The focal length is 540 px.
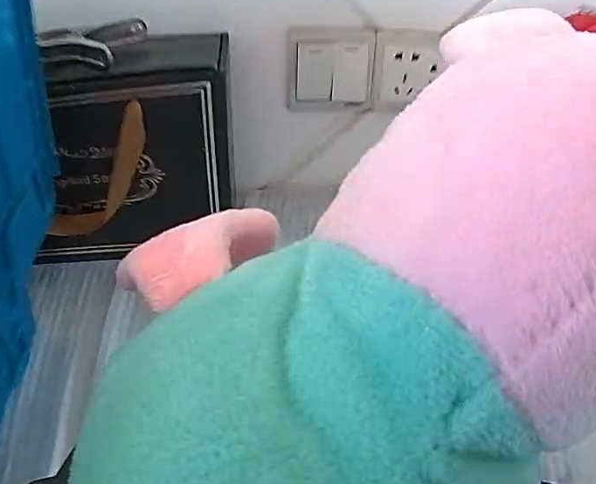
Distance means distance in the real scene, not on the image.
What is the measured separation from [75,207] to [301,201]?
0.769 feet

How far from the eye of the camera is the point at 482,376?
0.077 meters

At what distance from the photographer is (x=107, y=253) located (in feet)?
1.557

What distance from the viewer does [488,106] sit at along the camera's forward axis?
3.29 inches

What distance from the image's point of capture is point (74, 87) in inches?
15.00

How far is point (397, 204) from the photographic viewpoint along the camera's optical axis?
87 mm

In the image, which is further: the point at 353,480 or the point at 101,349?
the point at 101,349

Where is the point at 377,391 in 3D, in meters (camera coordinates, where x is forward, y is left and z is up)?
(0.078, -0.012, -0.022)

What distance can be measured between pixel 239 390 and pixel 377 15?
480 mm

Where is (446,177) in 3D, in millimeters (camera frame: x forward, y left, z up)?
(83, -24, 10)

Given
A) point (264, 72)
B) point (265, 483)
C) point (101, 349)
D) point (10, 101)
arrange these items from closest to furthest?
point (265, 483)
point (10, 101)
point (101, 349)
point (264, 72)

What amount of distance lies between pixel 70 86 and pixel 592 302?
0.401m

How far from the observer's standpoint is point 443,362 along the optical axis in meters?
0.077

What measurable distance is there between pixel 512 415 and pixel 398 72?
48.5 cm

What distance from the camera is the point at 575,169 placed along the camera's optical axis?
0.076 meters

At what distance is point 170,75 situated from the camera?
39.3cm

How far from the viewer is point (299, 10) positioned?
0.478 m

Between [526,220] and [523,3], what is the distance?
0.508 m

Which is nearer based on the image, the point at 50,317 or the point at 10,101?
the point at 10,101

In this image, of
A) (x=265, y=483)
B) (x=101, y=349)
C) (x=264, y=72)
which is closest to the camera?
(x=265, y=483)

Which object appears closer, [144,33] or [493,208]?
[493,208]

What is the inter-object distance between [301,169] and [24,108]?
338mm

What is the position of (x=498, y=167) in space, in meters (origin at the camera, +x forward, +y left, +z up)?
(0.080, -0.031, 0.012)
